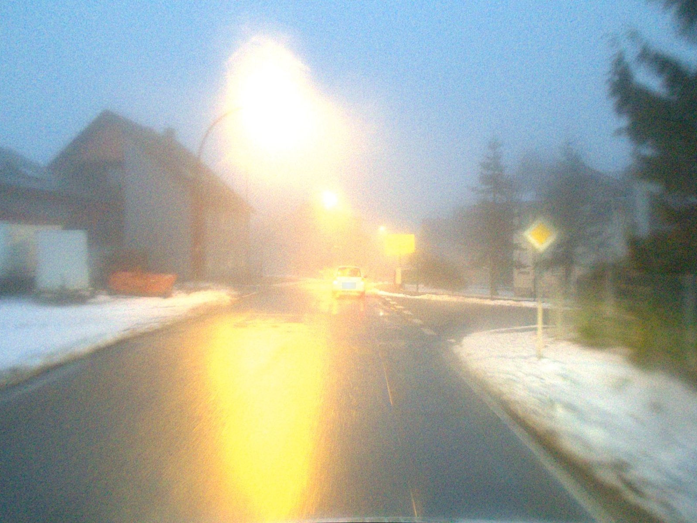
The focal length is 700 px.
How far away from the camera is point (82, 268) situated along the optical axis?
2413 cm

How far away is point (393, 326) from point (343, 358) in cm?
5697

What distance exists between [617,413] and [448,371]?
3.48m

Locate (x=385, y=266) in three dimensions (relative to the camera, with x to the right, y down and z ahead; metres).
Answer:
(3.59, 0.48, 68.29)

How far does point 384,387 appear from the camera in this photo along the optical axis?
28.8 ft

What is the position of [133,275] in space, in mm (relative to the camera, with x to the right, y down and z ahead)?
(-8191, 493, 27004)

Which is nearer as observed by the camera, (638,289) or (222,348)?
(638,289)

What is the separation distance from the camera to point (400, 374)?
31.9 ft

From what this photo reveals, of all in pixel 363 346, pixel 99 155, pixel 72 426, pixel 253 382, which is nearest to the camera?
pixel 72 426

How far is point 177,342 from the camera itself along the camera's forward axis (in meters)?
13.3

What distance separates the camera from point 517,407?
25.1 ft

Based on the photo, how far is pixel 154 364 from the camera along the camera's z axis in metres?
10.5

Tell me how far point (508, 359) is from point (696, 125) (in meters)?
5.72

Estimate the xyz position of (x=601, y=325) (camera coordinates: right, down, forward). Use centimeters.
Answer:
(387, 93, 1067)

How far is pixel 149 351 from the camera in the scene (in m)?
12.1

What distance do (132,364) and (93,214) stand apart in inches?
1654

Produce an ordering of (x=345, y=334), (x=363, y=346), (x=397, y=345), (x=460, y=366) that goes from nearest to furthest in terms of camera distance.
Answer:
1. (x=460, y=366)
2. (x=363, y=346)
3. (x=345, y=334)
4. (x=397, y=345)

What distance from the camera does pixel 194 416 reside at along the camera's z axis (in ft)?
23.2

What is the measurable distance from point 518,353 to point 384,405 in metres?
5.04

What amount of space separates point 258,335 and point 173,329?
231cm

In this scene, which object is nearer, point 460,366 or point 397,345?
point 460,366

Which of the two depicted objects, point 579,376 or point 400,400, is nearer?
point 400,400

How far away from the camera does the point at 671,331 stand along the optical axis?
8.27 m
